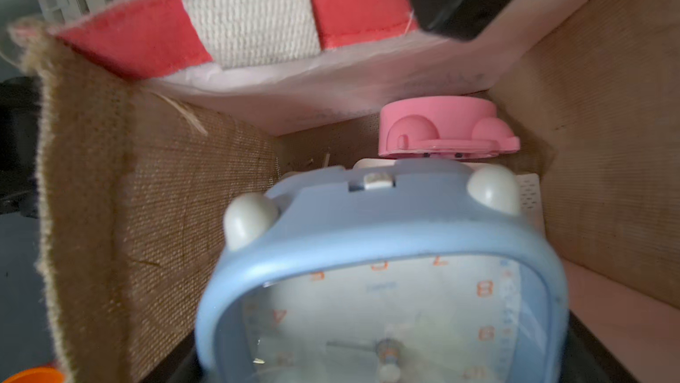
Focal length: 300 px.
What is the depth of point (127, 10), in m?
0.090
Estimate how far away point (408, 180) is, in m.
0.076
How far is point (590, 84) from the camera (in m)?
0.189
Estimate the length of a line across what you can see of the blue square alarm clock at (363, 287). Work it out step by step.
Physical size ~ 7.9 cm
Opposite edges: (207, 287), (566, 287)
Apparent size = 566 - 207 = 359 px
